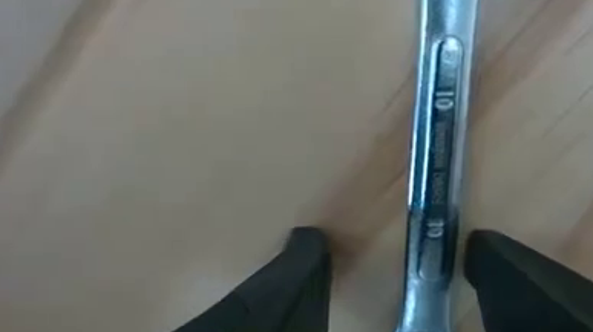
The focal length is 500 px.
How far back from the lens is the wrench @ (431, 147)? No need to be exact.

Around 4 in.

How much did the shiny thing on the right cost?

Can't tell from the photo.

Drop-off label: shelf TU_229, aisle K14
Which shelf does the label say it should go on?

Shelf TU_229

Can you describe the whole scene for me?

A shiny silver wrench with raised lettering on its handle lies on a pale wooden surface with visible grain. Two dark gripper fingers reach in from the bottom, one on either side of the handle. The picture is a bit blurry.

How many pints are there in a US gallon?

8 pints

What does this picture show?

It shows a silver metal wrench on a light wooden surface, with dark gripper fingers on either side of it.

